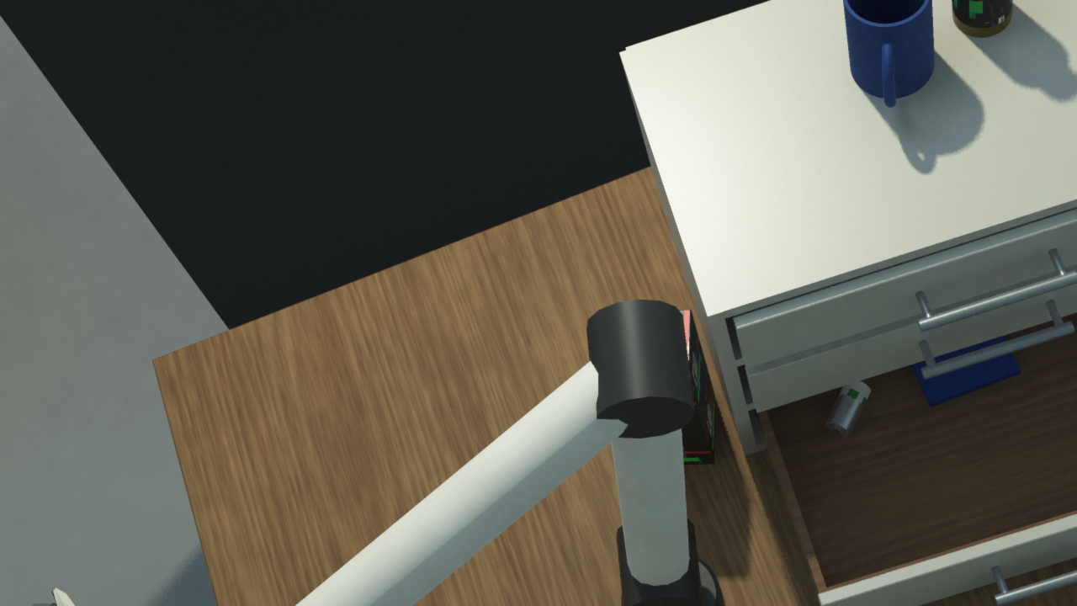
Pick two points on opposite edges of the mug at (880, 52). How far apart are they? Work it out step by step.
True span: about 7.1 cm
Opposite edges: (849, 54), (933, 51)
Span in pixels = sqrt((933 - 849)^2 + (54 - 51)^2) = 84 px
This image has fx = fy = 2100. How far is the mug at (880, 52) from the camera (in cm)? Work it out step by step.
Depth = focal length * true span / span in pixels = 2100 * 7.1 / 84 = 177.5 cm
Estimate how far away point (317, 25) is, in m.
2.357
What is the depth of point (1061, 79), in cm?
181.0
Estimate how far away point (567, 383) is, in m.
1.516
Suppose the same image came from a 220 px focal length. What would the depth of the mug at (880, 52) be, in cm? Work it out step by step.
Depth = focal length * true span / span in pixels = 220 * 7.1 / 84 = 18.6 cm
